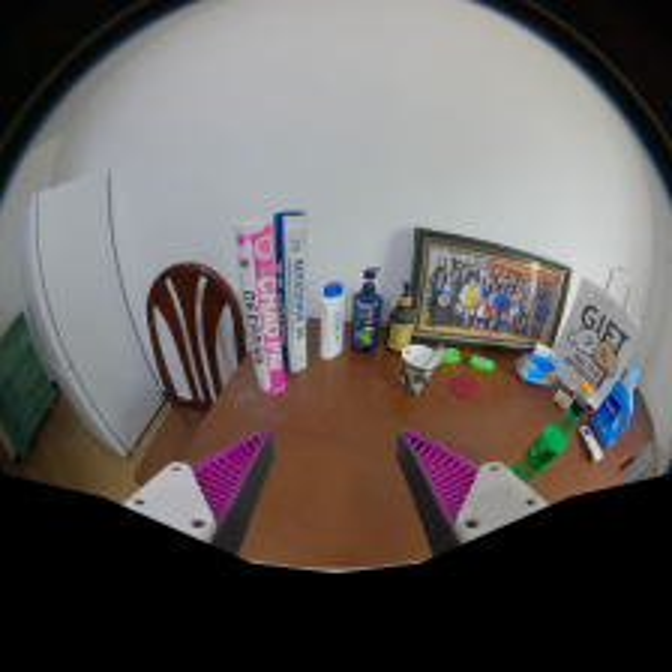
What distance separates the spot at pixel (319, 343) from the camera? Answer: ~31.5 in
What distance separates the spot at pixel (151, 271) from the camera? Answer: ~36.0 in
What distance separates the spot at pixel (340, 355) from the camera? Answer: ~29.7 in
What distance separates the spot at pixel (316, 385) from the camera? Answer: ~25.5 in
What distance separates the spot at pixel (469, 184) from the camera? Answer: ~24.3 in
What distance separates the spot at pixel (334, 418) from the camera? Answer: ~22.1 in
